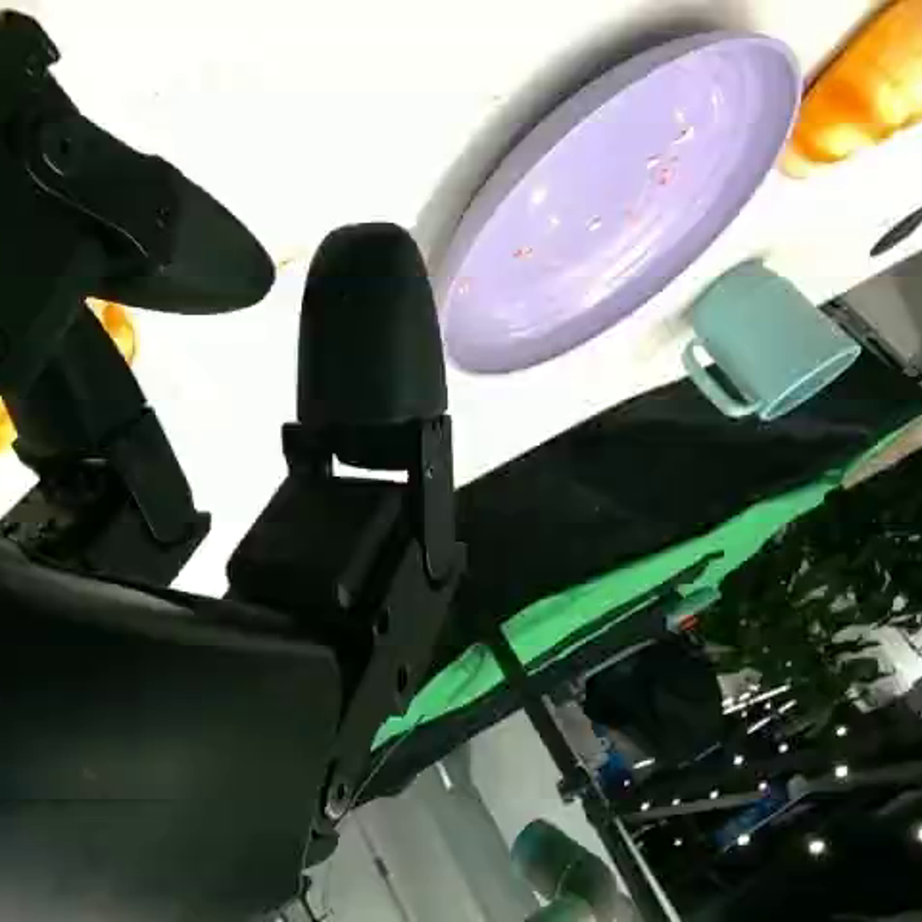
the teal mug width ... 12 centimetres
the teal mug at (767,344) → the plate at (625,193) length ... 21 centimetres
distance camera to the plate ... 37 centimetres
